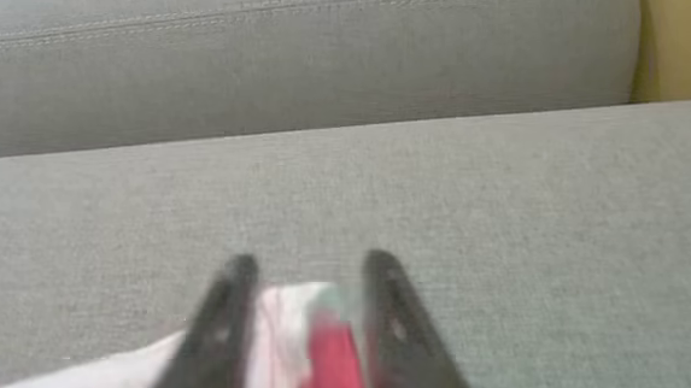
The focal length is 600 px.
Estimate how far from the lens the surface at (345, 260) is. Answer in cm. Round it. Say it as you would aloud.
twenty-two centimetres
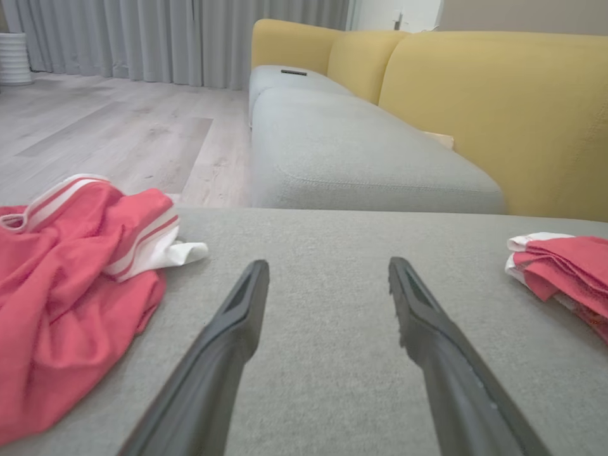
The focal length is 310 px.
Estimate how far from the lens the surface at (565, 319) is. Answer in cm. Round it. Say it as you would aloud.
twenty-four centimetres
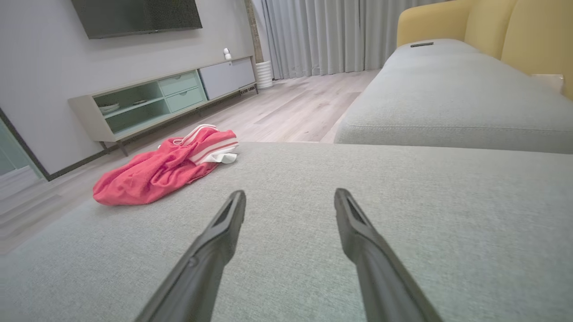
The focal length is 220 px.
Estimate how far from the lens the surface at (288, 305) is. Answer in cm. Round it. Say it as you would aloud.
seventeen centimetres
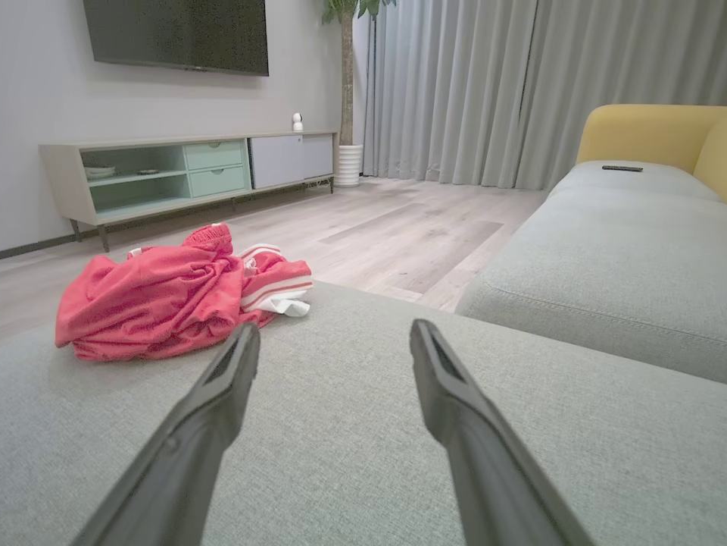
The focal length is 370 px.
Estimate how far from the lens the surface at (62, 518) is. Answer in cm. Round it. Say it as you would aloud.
nineteen centimetres
